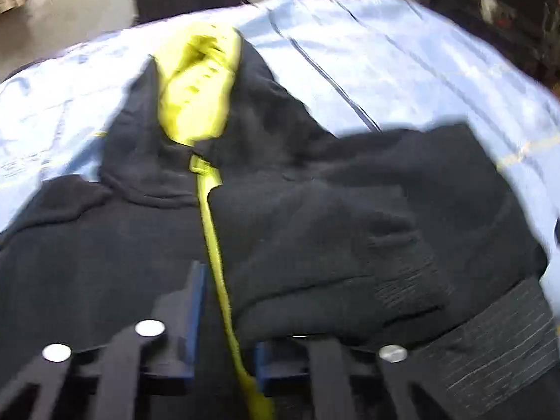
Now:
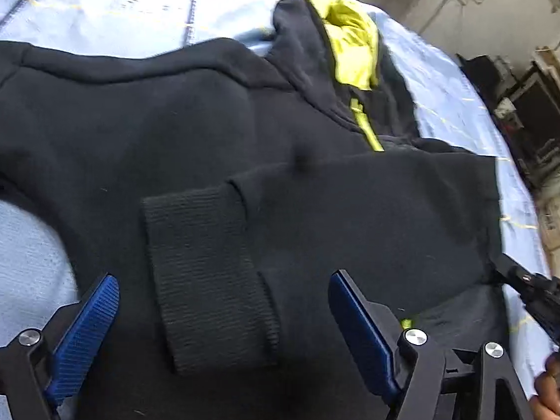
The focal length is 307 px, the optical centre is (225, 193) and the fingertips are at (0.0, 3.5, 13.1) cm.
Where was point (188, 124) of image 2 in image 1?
[8, 291]
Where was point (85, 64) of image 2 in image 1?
out of view
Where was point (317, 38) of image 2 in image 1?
[148, 110]
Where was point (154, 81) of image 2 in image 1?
out of view
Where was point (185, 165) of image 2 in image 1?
[7, 326]
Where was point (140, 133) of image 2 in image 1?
out of view
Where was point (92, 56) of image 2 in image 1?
out of view
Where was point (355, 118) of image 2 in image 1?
[193, 184]
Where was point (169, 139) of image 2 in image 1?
out of view
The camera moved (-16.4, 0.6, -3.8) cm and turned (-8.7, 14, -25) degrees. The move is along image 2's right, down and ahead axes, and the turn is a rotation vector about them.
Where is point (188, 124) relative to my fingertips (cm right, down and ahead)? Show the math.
Match in image 1: (8, 291)
Lens distortion: too large to triangulate
Estimated depth ≈ 15.5 cm
Right of the camera = (x - centre x) · depth / focal length = (188 - 225) · 15.5 / 307 = -1.9 cm
Down from the camera = (y - centre y) · depth / focal length = (124 - 193) · 15.5 / 307 = -3.5 cm
From the fingertips = (right, down, depth) - fingertips = (-1.9, -3.5, 15.5) - (0.0, 3.5, 13.1) = (-1.9, -7.0, 2.4) cm
If I closed now, would that point be between the fingertips? no
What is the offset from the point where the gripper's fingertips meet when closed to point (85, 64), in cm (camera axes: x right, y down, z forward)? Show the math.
Match in image 1: out of view, so can't triangulate
Estimated depth ≈ 16.1 cm
Right of the camera ≈ -8.5 cm
Down from the camera ≈ -7.8 cm
From the fingertips = (right, down, depth) - fingertips = (-8.5, -7.8, 16.1) - (0.0, 3.5, 13.1) = (-8.5, -11.3, 3.0) cm
If I closed now, would that point be between the fingertips? no
